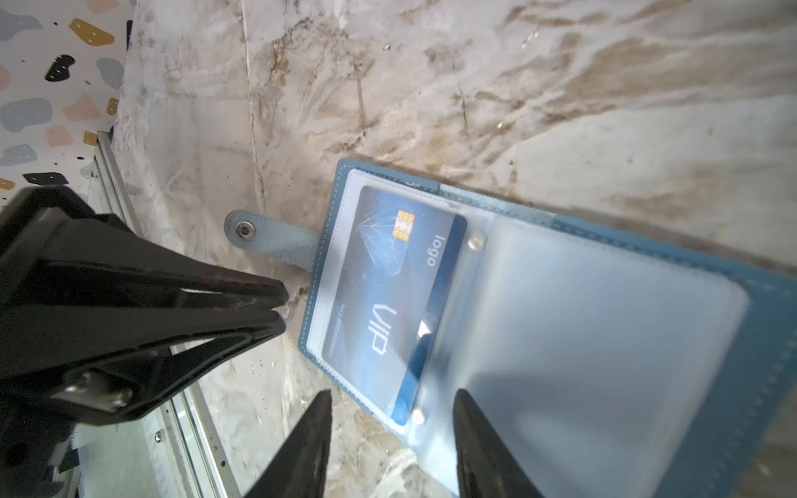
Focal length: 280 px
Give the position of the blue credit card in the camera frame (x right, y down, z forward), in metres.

0.005, -0.002, 0.116

